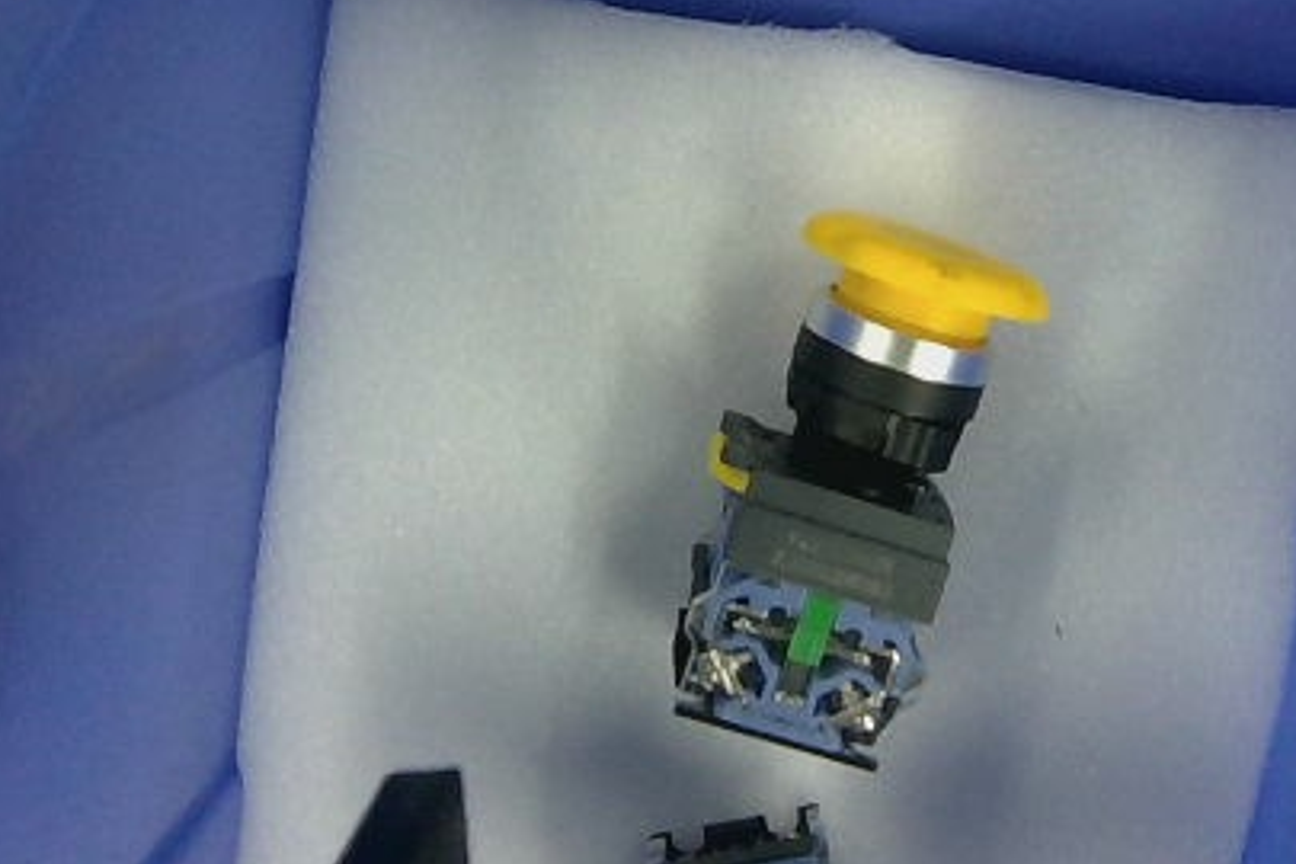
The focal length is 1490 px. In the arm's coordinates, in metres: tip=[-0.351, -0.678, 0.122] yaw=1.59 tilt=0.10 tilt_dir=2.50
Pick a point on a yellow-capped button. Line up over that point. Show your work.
Yellow-capped button: at (872, 468)
Going straight down, the gripper lands at: (864, 653)
Offset right in the picture ≈ 0.002 m
Offset up in the picture ≈ 0.026 m
Picture right, in the arm's axes = (cos(yaw), sin(yaw)) = (cos(1.59), sin(1.59)) = (-0.019, 1.000)
Picture up, in the arm's axes = (-sin(yaw), cos(yaw)) = (-1.000, -0.019)
Move = offset right × picture right + offset up × picture up = 0.002 × (-0.019, 1.000) + 0.026 × (-1.000, -0.019) = (-0.026, 0.002) m
Target = tip + move = (-0.351, -0.678) + (-0.026, 0.002) = (-0.377, -0.676) m
Distance to move = √((-0.026)² + 0.002²) = 0.026 m
Lined up to begin with (within 0.02 m)? 0.026 ≥ 0.02, so no
